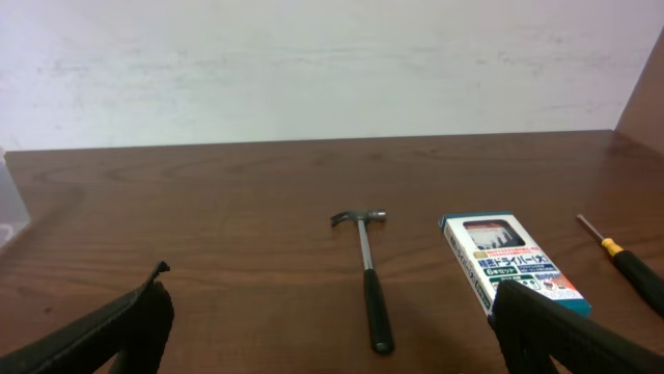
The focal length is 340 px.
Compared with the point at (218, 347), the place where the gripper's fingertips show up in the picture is higher.
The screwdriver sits 354 mm from the gripper's fingertips.
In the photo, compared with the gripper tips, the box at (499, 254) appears higher.
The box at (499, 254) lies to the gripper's right.
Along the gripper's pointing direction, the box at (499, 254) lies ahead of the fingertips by 191 mm.
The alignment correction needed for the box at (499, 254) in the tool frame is 160 mm to the right and 119 mm down.
